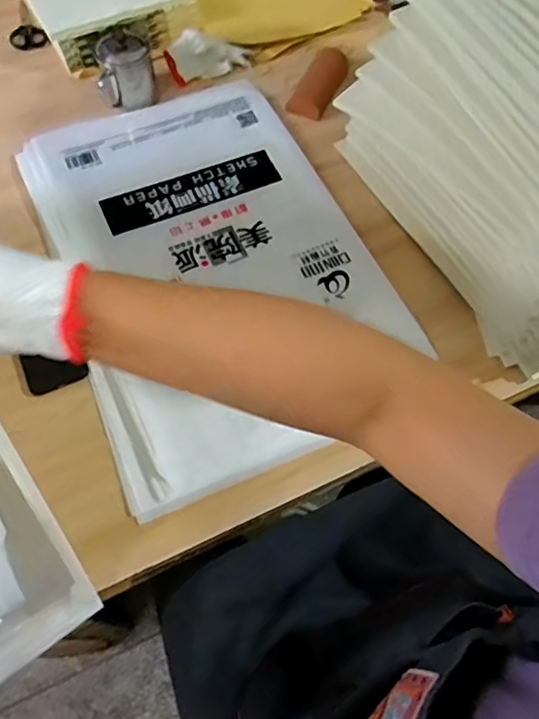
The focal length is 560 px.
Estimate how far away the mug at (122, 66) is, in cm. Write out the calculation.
Opposite edges: (125, 32), (125, 110)
Physical size ≈ 13.5 cm
Apparent size = 110 - 32 = 78 px
Distance from the camera = focal length × physical size / apparent size = 560 × 13.5 / 78 = 96.9 cm
